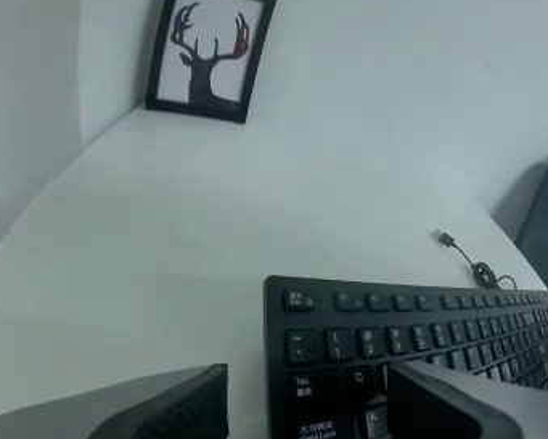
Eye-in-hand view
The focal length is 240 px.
1. Camera-to-surface at (x=402, y=103) range?
[A] 39.6 cm
[B] 26.1 cm
A
2. what is distance of the surface at (x=535, y=205) to the camera
[A] 19.9 cm
[B] 32.5 cm
[C] 52.9 cm
C
3. Is the surface at (x=261, y=161) in excess of 70 cm from the lens?
[A] Yes
[B] No
B
